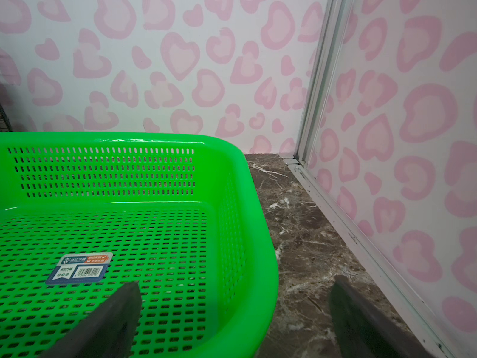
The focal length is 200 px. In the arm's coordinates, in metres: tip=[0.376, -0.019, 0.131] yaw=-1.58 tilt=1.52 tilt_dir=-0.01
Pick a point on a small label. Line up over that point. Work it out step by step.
Small label: pixel (80, 268)
Going straight down, the gripper lands at: (233, 321)
Error right in the picture: about -0.166 m
Error up in the picture: about 0.088 m
Picture right, in the arm's axes = (cos(yaw), sin(yaw)) = (cos(-1.58), sin(-1.58)) = (-0.009, -1.000)
Picture up, in the arm's axes = (-sin(yaw), cos(yaw)) = (1.000, -0.009)
Move = error right * picture right + error up * picture up = -0.166 * (-0.009, -1.000) + 0.088 * (1.000, -0.009) = (0.089, 0.165) m
Goal = tip + move = (0.376, -0.019) + (0.089, 0.165) = (0.465, 0.146) m
Length of the move = sqrt(0.089^2 + 0.165^2) = 0.187 m
Already lined up (within 0.02 m)? 0.187 >= 0.02, so no
